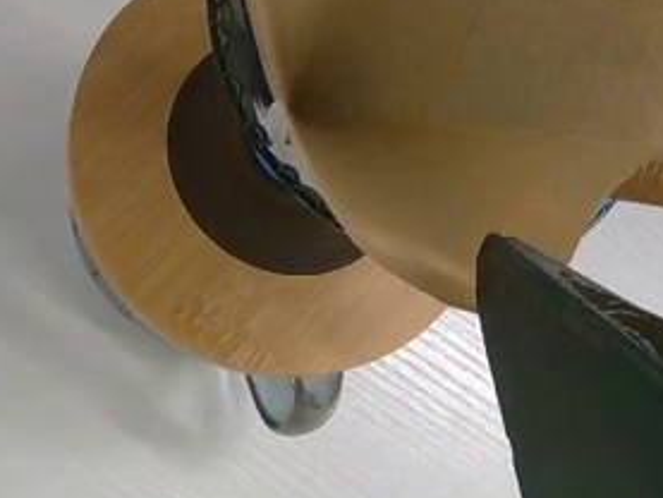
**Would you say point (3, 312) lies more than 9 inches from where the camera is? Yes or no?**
yes

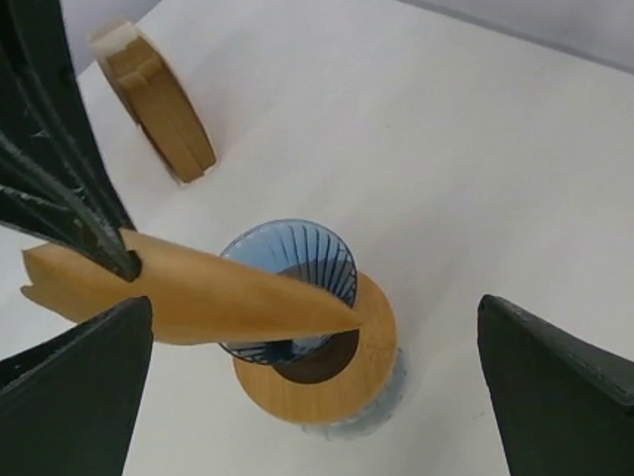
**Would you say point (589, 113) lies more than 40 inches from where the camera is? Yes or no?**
no

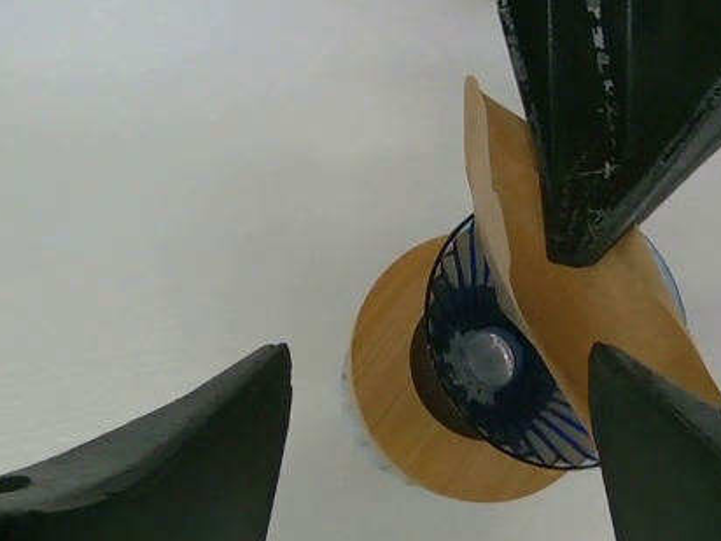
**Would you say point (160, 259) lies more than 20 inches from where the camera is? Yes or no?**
no

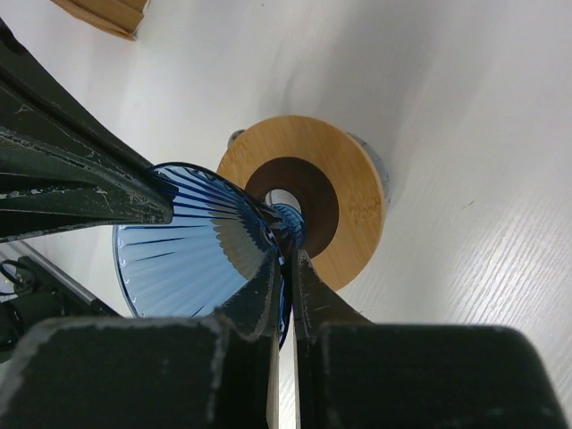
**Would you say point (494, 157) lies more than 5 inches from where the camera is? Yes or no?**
yes

